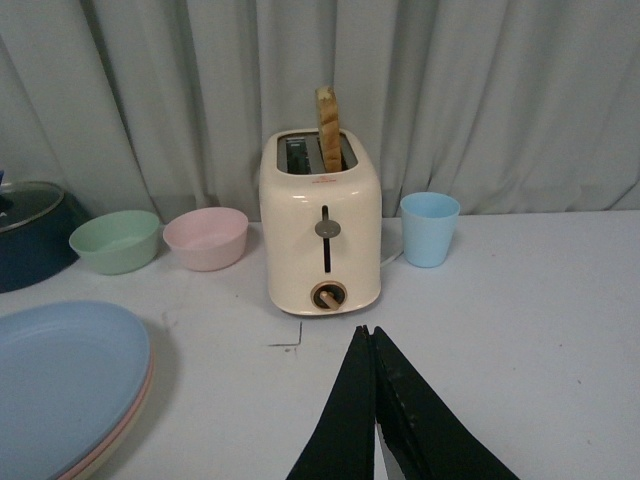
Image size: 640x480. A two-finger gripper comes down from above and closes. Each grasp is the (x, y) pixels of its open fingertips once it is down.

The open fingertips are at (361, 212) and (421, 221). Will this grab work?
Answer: No

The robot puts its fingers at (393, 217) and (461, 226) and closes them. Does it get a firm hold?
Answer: Yes

